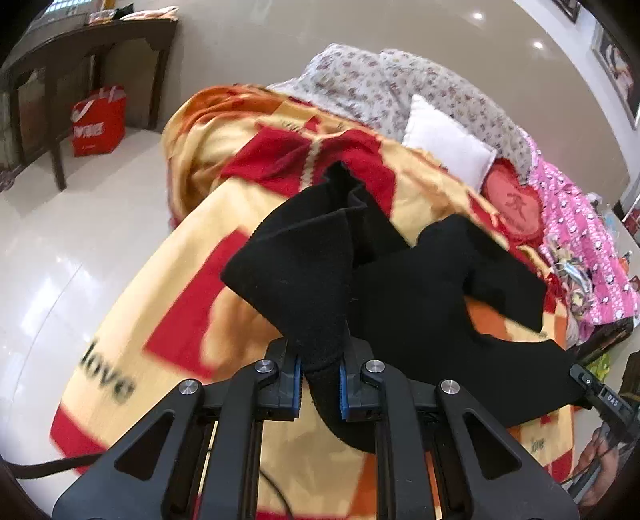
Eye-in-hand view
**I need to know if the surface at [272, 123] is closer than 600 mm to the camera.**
yes

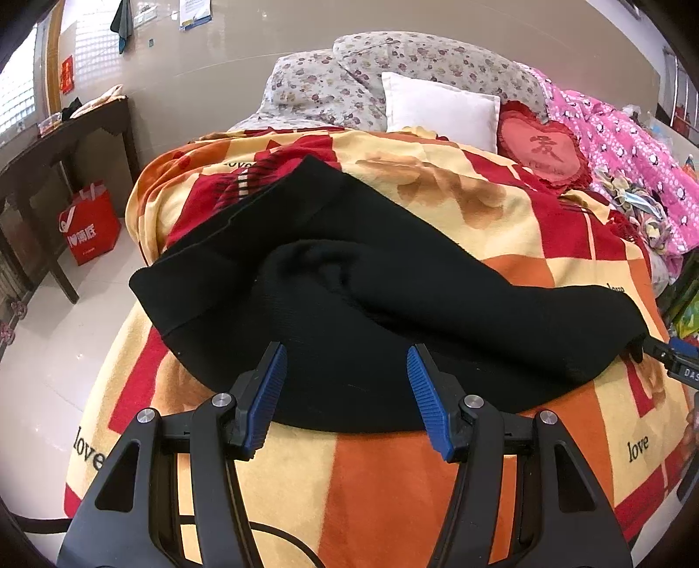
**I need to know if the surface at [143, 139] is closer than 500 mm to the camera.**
no

